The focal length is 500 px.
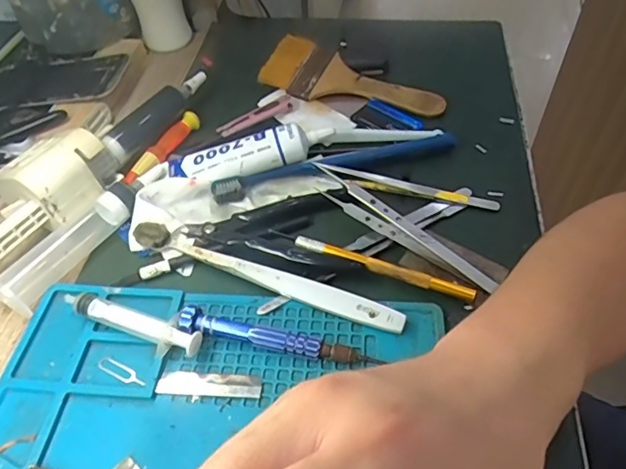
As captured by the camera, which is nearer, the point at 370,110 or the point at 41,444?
the point at 41,444

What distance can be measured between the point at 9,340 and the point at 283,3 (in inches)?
41.95

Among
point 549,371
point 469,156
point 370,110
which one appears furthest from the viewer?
point 370,110

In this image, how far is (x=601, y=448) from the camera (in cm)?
47.4

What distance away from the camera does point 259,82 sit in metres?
0.455

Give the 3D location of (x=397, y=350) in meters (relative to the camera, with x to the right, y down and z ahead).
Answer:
(0.049, 0.067, 0.287)

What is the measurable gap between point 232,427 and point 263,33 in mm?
408

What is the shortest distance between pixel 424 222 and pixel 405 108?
129 mm

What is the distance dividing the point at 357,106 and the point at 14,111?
295 mm

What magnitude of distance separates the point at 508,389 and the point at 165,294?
21.5 cm

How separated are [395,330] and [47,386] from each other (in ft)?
0.647

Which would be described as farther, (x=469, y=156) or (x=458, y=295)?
(x=469, y=156)

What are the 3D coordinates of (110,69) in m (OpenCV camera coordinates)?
(-0.185, -0.151, 0.455)

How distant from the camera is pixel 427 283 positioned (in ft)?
0.999

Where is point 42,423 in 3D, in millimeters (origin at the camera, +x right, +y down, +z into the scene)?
(-144, 100, 265)

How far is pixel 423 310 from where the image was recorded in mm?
299

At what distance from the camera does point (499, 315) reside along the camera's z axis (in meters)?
0.212

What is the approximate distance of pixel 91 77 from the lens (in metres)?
0.448

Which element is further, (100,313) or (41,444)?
(100,313)

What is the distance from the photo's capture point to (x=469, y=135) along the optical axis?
1.349ft

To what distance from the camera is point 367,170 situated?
0.367 metres

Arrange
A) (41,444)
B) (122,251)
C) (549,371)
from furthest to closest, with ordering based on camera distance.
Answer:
(122,251), (41,444), (549,371)

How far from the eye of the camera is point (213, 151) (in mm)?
377
